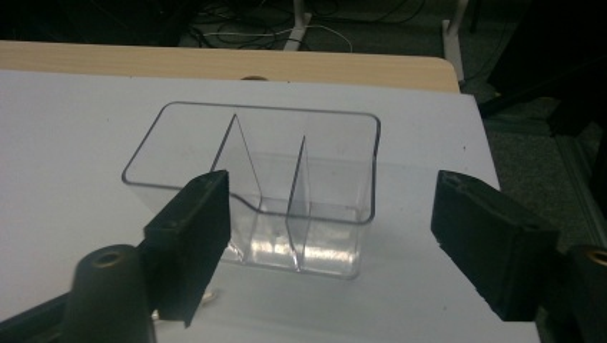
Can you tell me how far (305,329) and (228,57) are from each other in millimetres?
365

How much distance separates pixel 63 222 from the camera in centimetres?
26.3

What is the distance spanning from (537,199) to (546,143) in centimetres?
24.2

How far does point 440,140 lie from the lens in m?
0.29

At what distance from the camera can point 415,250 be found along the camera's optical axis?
229 millimetres

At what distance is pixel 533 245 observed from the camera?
6.6 centimetres

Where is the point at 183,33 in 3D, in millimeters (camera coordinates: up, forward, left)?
(750, 1689, 648)

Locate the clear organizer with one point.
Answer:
[268, 193]

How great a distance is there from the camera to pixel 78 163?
303 mm

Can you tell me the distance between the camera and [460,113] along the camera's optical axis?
0.31m

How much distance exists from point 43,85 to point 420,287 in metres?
0.48

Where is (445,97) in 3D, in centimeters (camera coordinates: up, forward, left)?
(7.7, 32.7, -15.1)

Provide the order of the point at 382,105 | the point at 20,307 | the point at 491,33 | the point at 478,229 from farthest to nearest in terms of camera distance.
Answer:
the point at 491,33 → the point at 382,105 → the point at 20,307 → the point at 478,229

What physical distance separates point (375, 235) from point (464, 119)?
0.526 feet

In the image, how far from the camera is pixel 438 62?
0.40 meters

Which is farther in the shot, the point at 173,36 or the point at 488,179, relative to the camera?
the point at 173,36

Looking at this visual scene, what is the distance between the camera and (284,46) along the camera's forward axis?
156.8cm

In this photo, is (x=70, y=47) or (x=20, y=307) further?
(x=70, y=47)
